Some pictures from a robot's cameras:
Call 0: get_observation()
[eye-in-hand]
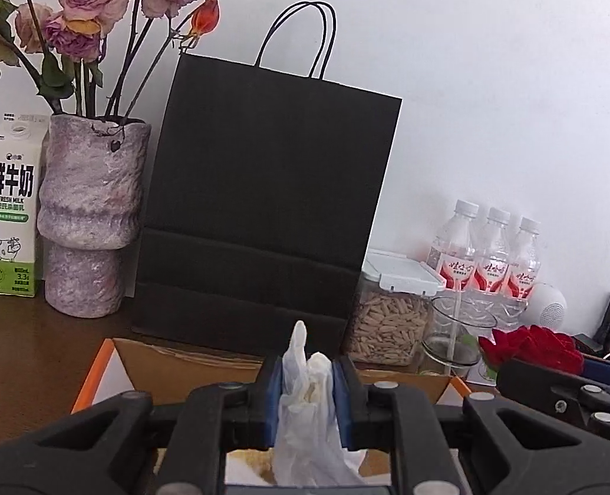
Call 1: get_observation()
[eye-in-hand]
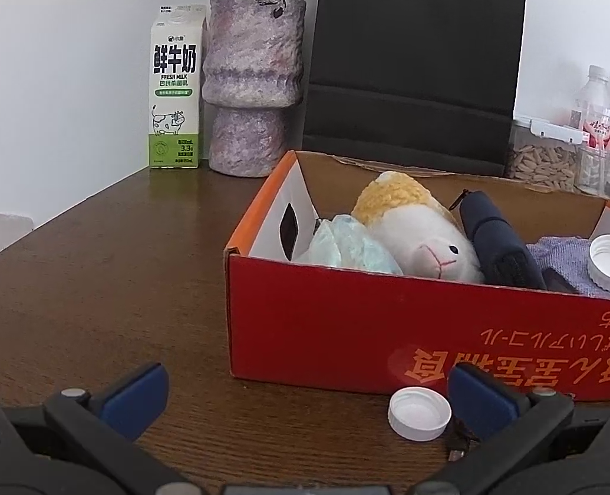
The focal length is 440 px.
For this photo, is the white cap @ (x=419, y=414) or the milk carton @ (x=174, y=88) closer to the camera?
the white cap
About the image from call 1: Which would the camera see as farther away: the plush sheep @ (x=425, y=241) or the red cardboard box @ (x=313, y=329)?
Looks like the plush sheep.
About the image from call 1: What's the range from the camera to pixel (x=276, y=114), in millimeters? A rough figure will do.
552mm, roughly.
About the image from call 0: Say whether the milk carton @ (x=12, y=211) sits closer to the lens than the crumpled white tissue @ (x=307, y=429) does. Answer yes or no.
No.
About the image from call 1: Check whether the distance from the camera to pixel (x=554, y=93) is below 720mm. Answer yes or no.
Yes.
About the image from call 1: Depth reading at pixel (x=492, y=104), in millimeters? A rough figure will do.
About 477mm from the camera.
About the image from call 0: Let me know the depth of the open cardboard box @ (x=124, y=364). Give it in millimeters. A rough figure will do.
348mm, roughly.
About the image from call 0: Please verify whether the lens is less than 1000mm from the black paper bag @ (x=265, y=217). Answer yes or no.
Yes.
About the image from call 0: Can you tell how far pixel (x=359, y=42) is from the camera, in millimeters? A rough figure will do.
547mm or so.
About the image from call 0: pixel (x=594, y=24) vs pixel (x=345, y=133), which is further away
Probably pixel (x=594, y=24).
